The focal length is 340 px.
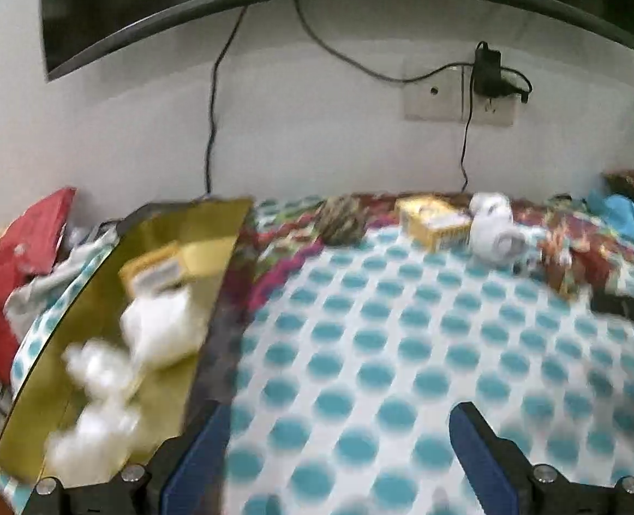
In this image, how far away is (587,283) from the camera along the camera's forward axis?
0.27 meters

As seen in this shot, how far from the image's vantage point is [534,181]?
46.6 cm

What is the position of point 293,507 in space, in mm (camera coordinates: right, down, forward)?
(-15, 130, 141)

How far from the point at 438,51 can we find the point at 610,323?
402 millimetres

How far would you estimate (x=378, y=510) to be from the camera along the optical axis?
13.4 centimetres

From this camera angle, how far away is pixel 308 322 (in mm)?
270

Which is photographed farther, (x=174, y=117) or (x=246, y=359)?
(x=174, y=117)

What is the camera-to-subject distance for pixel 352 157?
486 mm

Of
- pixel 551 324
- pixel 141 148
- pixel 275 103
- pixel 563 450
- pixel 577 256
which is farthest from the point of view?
pixel 141 148

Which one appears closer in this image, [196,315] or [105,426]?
[105,426]

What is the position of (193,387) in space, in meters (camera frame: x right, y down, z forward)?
(-0.064, 0.064, 0.154)

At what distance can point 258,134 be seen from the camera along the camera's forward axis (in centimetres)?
47.7

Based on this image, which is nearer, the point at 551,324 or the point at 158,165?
the point at 551,324

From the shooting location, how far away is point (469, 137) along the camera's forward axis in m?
0.45

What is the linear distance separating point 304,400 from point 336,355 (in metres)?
0.04

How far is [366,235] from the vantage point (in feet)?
1.27

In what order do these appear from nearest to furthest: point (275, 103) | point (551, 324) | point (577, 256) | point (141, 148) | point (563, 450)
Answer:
1. point (563, 450)
2. point (551, 324)
3. point (577, 256)
4. point (275, 103)
5. point (141, 148)

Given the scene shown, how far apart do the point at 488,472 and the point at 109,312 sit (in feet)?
1.14

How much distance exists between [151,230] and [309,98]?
0.28m

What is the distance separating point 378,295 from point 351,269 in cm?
5.1

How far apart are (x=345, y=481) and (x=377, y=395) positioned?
0.06m

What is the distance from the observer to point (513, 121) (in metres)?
0.42

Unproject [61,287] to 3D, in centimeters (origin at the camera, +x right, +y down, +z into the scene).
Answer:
(-36.4, 2.5, 37.3)
